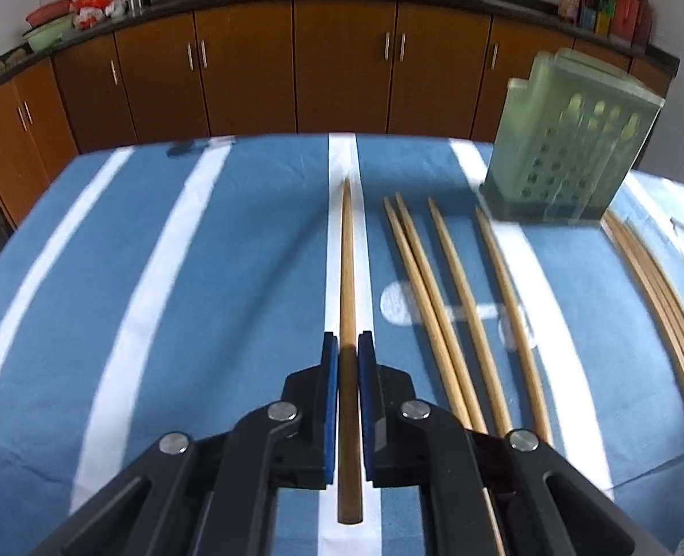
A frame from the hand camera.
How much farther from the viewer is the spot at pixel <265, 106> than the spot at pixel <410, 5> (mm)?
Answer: 306 mm
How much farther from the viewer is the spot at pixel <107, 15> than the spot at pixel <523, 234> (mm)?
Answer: 880 mm
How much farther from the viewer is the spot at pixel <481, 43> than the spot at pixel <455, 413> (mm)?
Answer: 896 mm
